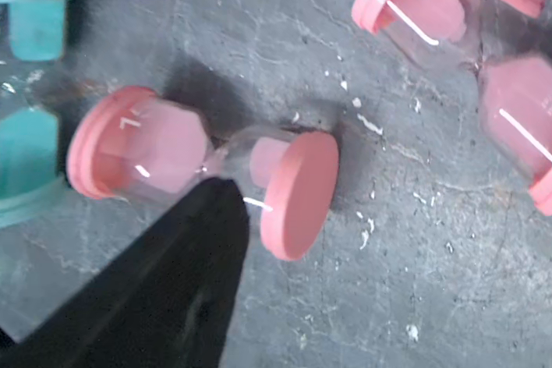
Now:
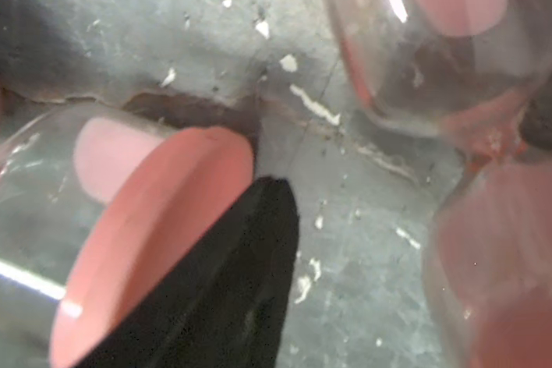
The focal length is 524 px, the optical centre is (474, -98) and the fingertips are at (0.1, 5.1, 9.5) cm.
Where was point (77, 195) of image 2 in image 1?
[260, 163]
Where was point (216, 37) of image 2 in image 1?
[320, 92]
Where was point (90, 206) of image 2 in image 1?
[268, 165]
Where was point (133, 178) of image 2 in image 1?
[286, 152]
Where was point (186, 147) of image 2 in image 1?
[308, 139]
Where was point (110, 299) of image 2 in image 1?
[283, 205]
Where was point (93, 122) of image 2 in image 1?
[262, 137]
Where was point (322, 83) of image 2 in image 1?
[373, 111]
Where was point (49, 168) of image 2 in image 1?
[243, 156]
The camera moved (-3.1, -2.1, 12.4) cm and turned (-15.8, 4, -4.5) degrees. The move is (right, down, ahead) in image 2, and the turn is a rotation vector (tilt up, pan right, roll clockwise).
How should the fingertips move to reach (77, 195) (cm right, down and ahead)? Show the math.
Match in image 1: (260, 163)
Lens distortion: small
Without the rotation = (260, 163) rotated by (15.8, -4, 4.5) degrees = (223, -11)
Shift in y = -11 - 195 = -206 px
Pixels from centre = -11 - (-98) = 87 px
Depth = (focal length × move down - pixels from centre × move ahead) / shift = (524 × (-2.1) - 87 × 12.4) / (-206) = (-1100.4 - 1078.8) / (-206) = -2179.2 / (-206) = 10.6 cm
Right of the camera ≈ -8.0 cm
Down from the camera ≈ 5.5 cm
Offset = (right, down, depth) - fingertips = (-8.0, 5.5, 10.6) - (0.1, 5.1, 9.5) = (-8.1, 0.4, 1.1) cm
Between the fingers? no
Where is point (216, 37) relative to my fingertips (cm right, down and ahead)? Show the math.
Match in image 1: (320, 92)
Lens distortion: small, but non-square pixels can throw off triangulation
Estimated depth ≈ 11.8 cm
Right of the camera ≈ -5.8 cm
Down from the camera ≈ 2.8 cm
Offset = (right, down, depth) - fingertips = (-5.8, 2.8, 11.8) - (0.1, 5.1, 9.5) = (-5.9, -2.3, 2.3) cm
Between the fingers? no
